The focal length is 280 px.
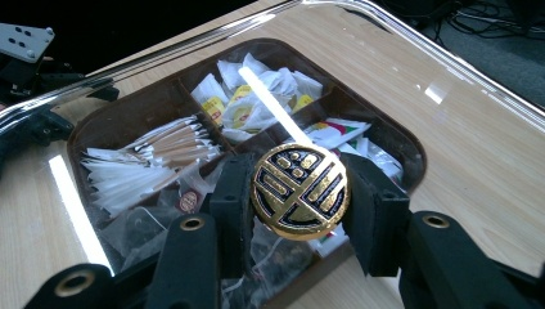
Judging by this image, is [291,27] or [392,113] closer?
[392,113]

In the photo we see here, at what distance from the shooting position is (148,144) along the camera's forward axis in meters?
0.285

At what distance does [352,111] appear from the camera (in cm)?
27.4

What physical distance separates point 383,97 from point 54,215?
1.312ft

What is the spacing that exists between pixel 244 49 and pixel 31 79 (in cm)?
23.6

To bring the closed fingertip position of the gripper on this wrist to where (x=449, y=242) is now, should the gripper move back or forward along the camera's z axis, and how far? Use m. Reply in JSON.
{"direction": "back", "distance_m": 0.053}

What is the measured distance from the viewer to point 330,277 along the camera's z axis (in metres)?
0.232

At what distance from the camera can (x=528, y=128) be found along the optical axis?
305 mm

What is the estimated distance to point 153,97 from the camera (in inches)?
12.27

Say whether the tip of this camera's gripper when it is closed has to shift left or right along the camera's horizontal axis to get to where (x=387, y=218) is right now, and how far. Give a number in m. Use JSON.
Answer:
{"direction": "right", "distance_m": 0.021}

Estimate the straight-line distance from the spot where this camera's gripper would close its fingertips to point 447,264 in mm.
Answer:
66

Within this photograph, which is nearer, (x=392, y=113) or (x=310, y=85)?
(x=310, y=85)

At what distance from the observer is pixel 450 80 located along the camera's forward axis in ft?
1.180

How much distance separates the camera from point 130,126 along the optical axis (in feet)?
1.031

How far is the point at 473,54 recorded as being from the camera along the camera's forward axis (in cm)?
140.1

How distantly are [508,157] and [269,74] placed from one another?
10.42 inches

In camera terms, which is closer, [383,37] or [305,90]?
[305,90]

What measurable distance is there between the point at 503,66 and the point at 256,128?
1.597 meters

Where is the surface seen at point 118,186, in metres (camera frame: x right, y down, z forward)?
(-0.132, 0.027, 0.241)

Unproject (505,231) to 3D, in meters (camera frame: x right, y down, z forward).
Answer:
(0.205, 0.067, 0.243)

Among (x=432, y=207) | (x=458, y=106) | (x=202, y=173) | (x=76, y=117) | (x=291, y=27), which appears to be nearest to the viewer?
(x=202, y=173)

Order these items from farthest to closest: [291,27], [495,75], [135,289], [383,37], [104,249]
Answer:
[495,75], [291,27], [383,37], [104,249], [135,289]

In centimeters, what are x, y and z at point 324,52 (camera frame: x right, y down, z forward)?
(7.9, -15.3, 41.9)

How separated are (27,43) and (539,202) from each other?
52.2cm

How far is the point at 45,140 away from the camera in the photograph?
31.5cm

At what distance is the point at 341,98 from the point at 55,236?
0.319 meters

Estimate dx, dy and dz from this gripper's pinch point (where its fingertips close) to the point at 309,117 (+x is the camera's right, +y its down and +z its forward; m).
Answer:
(0.029, -0.044, 0.175)
